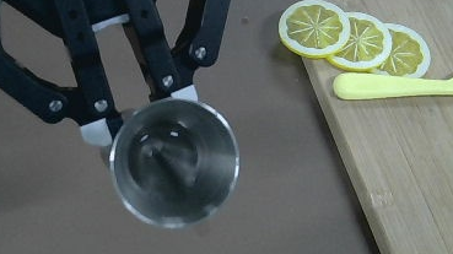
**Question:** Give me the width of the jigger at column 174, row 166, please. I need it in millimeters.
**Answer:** My estimate is 51 millimeters.

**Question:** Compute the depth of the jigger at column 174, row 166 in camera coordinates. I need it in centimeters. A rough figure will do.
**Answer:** About 24 centimeters.

